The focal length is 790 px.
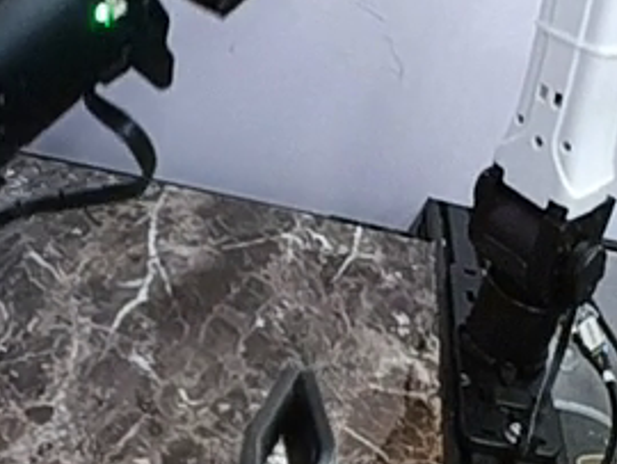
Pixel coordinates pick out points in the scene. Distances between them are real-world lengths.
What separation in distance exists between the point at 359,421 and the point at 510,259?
0.136m

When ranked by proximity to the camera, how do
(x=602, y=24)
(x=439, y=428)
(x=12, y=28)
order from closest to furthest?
(x=12, y=28) < (x=602, y=24) < (x=439, y=428)

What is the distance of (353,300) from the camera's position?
1.923 feet

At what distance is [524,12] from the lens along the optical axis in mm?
652

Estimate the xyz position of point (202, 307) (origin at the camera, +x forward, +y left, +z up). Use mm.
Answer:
(542, 74, -53)

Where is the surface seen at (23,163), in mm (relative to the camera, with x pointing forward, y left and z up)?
(655, 248, 61)

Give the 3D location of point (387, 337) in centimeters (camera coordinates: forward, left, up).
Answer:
(55.5, -5.7, -7.4)

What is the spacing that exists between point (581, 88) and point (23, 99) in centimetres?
31.1

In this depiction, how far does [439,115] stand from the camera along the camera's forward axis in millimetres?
708

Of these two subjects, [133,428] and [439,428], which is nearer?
[133,428]

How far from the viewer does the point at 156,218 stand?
0.626 meters

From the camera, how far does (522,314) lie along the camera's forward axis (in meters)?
0.502

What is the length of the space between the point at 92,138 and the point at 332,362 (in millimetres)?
357

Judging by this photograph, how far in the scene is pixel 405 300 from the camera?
0.597 meters

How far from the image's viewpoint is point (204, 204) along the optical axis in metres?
0.658

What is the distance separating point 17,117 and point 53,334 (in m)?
0.322

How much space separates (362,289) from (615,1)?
0.302m

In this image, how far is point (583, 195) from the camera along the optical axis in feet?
1.437

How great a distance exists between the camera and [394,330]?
0.563 m

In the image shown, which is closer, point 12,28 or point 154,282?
point 12,28

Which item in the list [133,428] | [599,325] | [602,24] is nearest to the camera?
[602,24]

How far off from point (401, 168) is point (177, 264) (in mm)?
259

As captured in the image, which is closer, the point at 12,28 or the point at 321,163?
the point at 12,28
